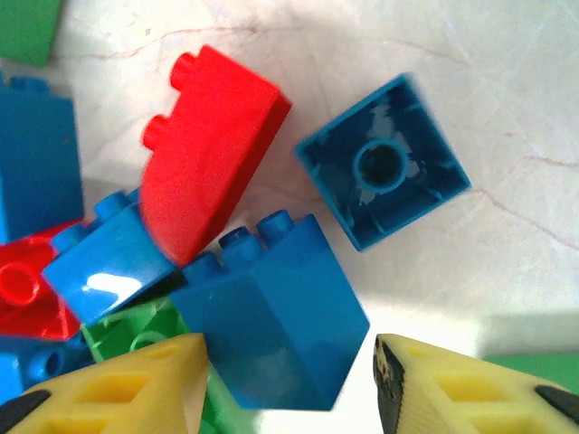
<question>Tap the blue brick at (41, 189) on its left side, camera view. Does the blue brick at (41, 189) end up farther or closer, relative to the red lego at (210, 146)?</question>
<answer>closer</answer>
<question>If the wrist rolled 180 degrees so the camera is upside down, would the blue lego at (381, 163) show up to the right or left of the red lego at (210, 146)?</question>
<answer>left</answer>
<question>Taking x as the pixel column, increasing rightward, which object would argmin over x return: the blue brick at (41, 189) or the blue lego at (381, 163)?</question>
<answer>the blue brick</answer>
